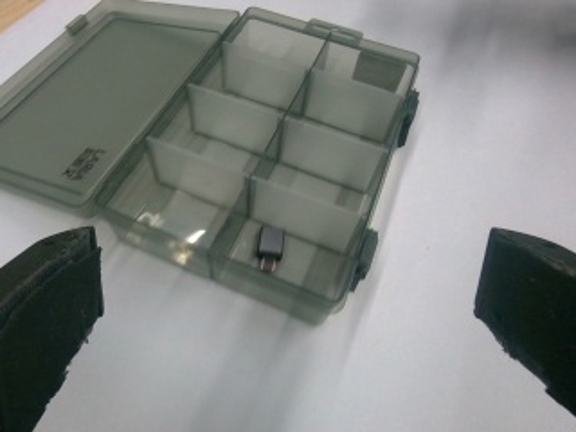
Q: Looking at this photo, what's the depth of the spot at pixel <141, 357>?
A: 0.194 m
Q: am i right that the spot at pixel <537, 87> is further from camera than the spot at pixel <348, 180>
A: yes
Q: What distance separates the spot at pixel <247, 123> from the camera?
A: 0.246 m
Q: Estimate how far from the lens the spot at pixel <461, 121> is.
A: 0.309 m
Q: Say the depth of the spot at pixel <117, 292>.
A: 0.209 m
Q: Work out how far the spot at pixel <492, 173> is from the camera's viewpoint.
A: 0.284 m
Q: Roughly how far is the spot at pixel <537, 87> from the spot at pixel <117, 292> in the actual scene?
A: 0.358 m
